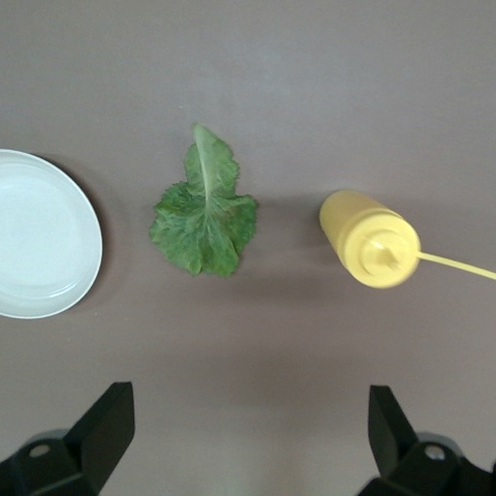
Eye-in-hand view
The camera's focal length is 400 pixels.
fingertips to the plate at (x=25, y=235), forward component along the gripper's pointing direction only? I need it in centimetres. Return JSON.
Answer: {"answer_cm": 31.7}
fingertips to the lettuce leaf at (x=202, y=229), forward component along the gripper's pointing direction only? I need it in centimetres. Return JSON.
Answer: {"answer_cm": 30.5}
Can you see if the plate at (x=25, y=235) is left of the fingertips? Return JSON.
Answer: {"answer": true}
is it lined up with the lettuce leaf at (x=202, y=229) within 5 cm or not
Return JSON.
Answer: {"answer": false}
